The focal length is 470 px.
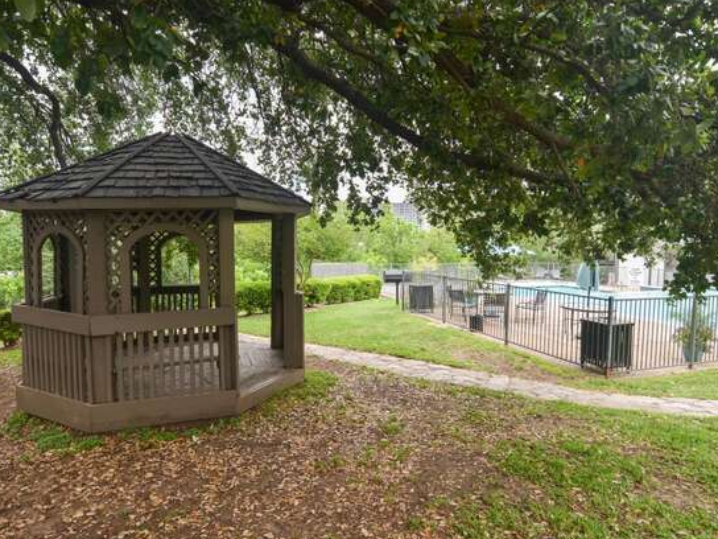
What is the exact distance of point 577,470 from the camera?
443 centimetres

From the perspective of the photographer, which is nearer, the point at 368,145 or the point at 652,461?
the point at 652,461

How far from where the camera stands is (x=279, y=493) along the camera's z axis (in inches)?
155

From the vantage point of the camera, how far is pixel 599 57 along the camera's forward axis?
3.43 m

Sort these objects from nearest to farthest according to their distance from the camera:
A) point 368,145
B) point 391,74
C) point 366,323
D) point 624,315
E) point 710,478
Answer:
point 710,478 → point 391,74 → point 368,145 → point 624,315 → point 366,323

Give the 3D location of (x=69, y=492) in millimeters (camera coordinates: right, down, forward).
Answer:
(-2447, 1878, 3914)

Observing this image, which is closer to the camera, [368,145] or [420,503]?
[420,503]

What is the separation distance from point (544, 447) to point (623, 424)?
1.54 m

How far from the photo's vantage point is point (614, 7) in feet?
11.1

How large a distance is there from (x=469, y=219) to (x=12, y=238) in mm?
29324

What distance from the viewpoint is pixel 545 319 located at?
13583 mm

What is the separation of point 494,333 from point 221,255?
27.8ft

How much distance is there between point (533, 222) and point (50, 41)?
4.94 meters

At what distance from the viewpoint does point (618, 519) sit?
12.0 ft

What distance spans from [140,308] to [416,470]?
5.83 metres

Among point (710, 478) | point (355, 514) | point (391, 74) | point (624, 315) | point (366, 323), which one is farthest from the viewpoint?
point (366, 323)

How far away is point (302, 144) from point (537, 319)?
9.53m

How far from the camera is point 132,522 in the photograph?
11.5 ft

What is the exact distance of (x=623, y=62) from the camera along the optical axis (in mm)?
3242

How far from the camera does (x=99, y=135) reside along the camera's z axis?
31.3 ft

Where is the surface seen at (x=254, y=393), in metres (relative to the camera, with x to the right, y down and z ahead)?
(-1.33, 1.56, 5.89)

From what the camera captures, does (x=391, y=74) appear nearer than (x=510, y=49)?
No

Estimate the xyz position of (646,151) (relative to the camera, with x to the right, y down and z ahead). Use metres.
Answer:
(1.92, -0.79, 3.15)
